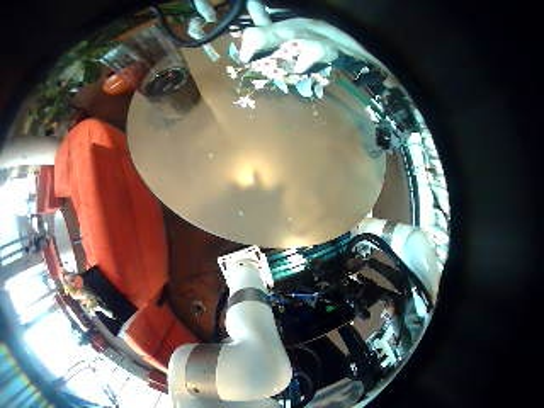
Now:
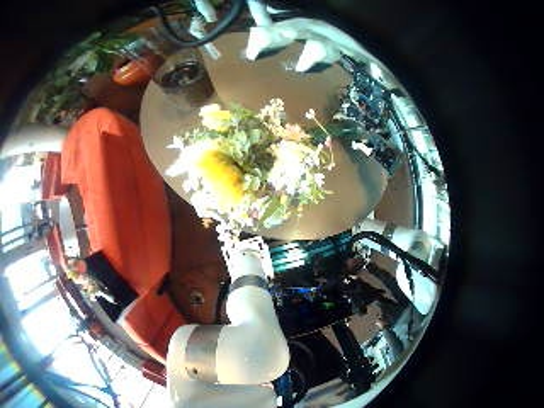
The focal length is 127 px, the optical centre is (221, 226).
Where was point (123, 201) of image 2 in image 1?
[116, 214]
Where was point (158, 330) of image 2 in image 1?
[160, 342]
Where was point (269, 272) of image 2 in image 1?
[268, 281]
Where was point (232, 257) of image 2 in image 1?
[229, 268]
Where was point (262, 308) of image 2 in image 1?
[261, 322]
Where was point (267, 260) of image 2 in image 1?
[266, 270]
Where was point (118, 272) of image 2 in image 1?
[115, 287]
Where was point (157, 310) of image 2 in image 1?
[157, 322]
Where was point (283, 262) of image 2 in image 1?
[282, 269]
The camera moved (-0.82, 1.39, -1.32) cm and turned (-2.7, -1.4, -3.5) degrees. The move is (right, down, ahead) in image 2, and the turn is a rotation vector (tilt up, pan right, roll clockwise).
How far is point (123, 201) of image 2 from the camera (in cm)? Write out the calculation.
In image 1: (116, 214)
Lens distortion: too large to triangulate
Depth by eye ≈ 61.8 cm
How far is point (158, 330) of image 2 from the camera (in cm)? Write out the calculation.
In image 1: (160, 342)
Lens distortion: too large to triangulate
Depth by eye ≈ 101.6 cm
